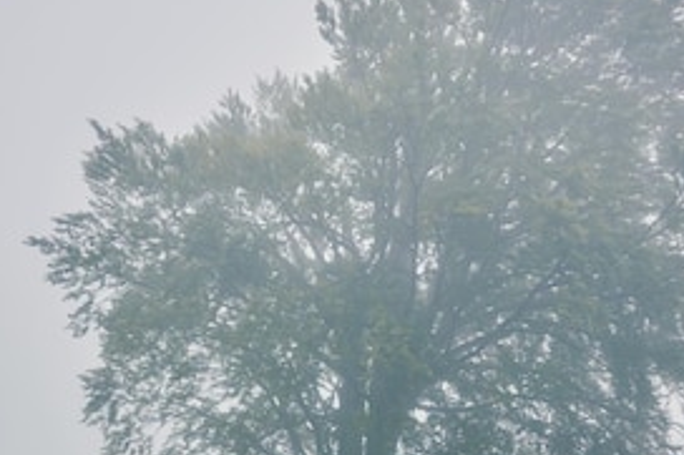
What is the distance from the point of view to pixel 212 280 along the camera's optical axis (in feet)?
99.9

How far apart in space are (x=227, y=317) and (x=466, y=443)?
1048 cm

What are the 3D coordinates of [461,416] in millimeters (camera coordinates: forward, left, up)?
(29017, -4674, -7423)

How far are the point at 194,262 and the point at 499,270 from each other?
12.1 m

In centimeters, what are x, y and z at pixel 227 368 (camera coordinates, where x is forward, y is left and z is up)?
(2899, 445, -554)

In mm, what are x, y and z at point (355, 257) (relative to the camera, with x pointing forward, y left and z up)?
(32844, -592, -1410)

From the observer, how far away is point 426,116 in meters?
29.8

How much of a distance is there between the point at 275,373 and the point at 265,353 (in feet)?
2.73

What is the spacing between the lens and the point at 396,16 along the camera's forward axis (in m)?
32.3

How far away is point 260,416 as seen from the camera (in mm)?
29130

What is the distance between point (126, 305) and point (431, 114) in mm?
14024

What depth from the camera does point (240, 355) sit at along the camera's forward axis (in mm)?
28162

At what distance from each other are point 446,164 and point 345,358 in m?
9.20

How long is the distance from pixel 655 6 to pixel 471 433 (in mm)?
19279

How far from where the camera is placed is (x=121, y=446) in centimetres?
3152

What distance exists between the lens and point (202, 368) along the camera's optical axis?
1183 inches

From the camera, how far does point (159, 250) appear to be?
1204 inches

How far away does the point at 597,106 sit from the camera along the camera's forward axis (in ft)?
101
